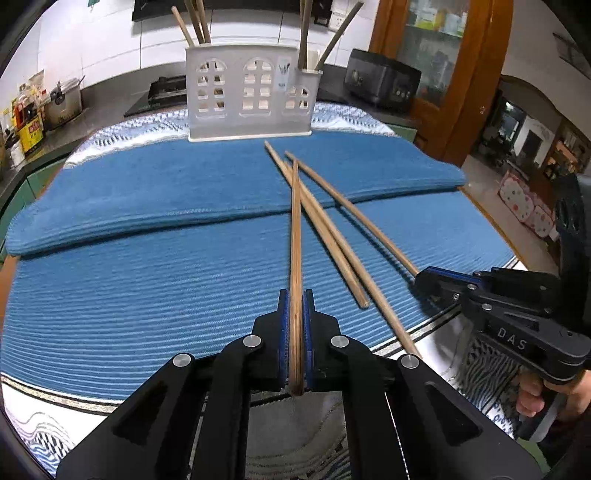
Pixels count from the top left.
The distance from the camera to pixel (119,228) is 16 cm.
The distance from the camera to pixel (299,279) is 14 cm.
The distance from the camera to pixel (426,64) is 70 cm.
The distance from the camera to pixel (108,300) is 12 cm.
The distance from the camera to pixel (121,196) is 18 cm.
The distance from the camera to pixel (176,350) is 11 cm.
